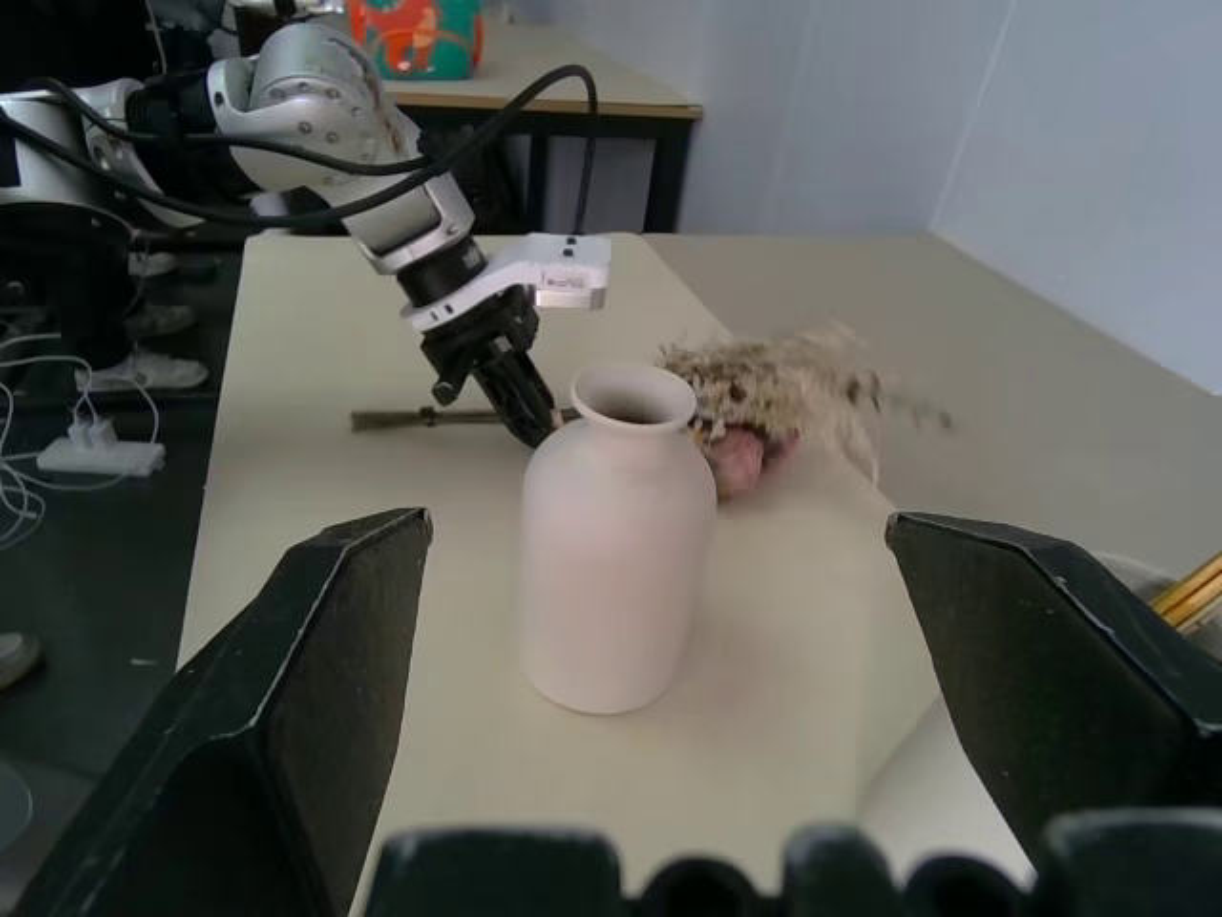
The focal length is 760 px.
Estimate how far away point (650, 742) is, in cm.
32.5
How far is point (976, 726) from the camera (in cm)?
8.4
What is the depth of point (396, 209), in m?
0.38
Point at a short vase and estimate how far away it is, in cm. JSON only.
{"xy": [606, 543], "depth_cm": 27.5}
